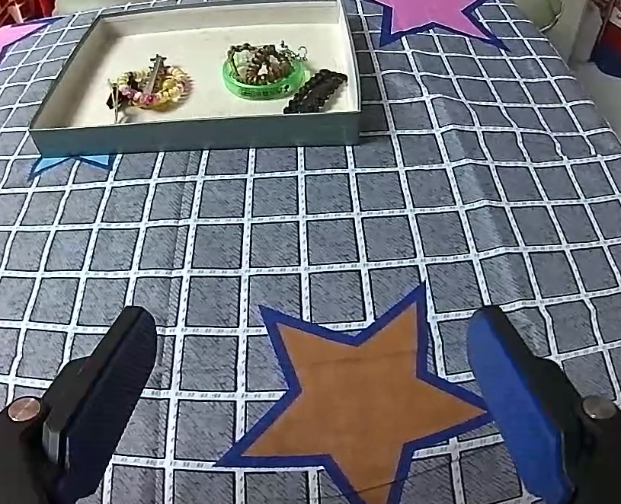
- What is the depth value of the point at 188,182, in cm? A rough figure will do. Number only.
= 35
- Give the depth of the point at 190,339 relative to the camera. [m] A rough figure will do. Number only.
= 0.28
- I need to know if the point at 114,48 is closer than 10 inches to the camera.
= No
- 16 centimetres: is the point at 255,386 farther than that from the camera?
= Yes
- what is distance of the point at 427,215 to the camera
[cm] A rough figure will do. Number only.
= 33
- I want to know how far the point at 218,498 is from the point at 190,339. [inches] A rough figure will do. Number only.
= 4
